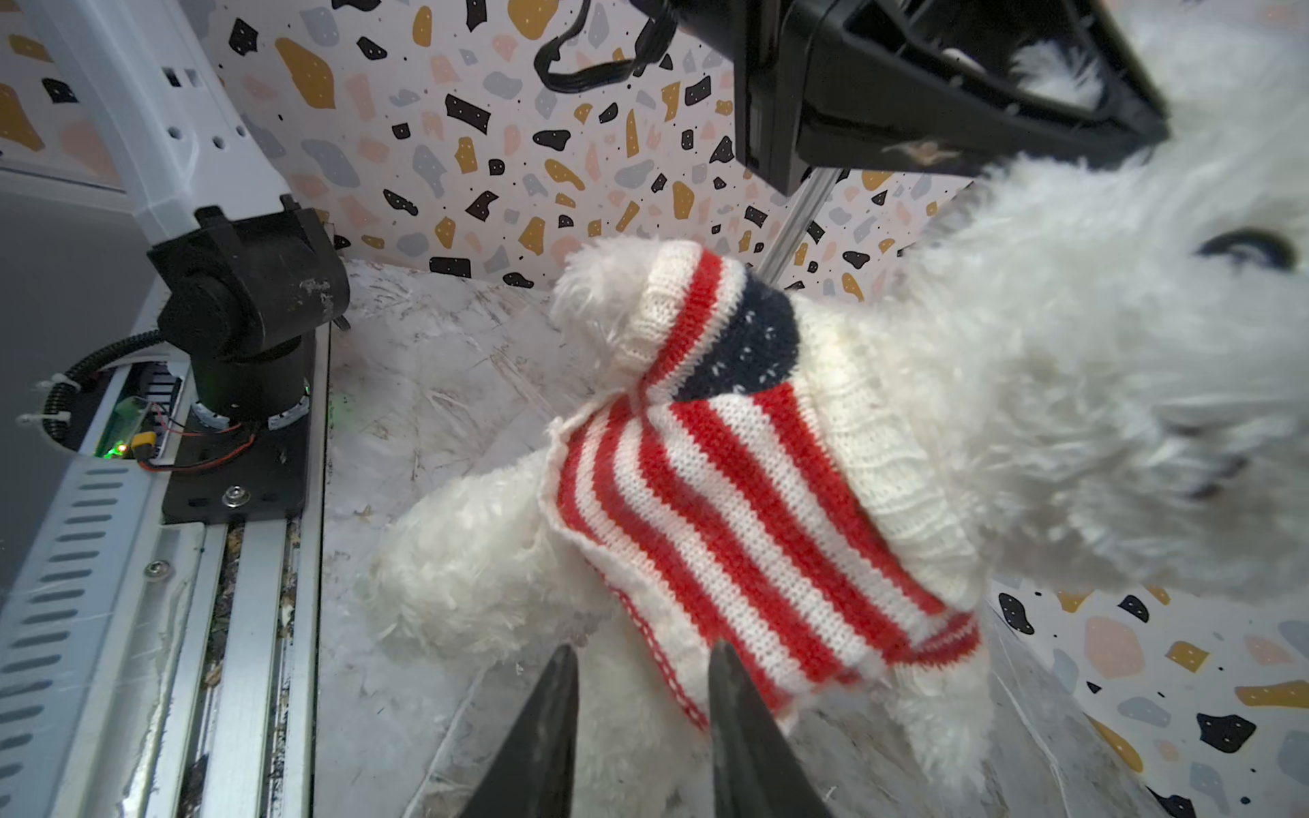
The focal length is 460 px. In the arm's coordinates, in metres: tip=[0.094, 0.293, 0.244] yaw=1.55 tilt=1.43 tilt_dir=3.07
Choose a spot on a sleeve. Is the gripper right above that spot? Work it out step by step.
Sleeve: pixel (673, 304)
Going straight down, the gripper lands: below the image
Gap right in the image ~ -0.006 m
Gap up in the image ~ 0.072 m
Image right, in the arm's axes = (cos(yaw), sin(yaw)) = (cos(1.55), sin(1.55)) = (0.021, 1.000)
Image up, in the arm's axes = (-sin(yaw), cos(yaw)) = (-1.000, 0.021)
Move = gap right * image right + gap up * image up = -0.006 * (0.021, 1.000) + 0.072 * (-1.000, 0.021) = (-0.072, -0.004) m
New position = tip + move = (0.094, 0.293) + (-0.072, -0.004) = (0.022, 0.289) m
Length of the move = sqrt((-0.072)**2 + (-0.004)**2) = 0.072 m
Lined up (within 0.02 m)? 0.072 >= 0.02, so no
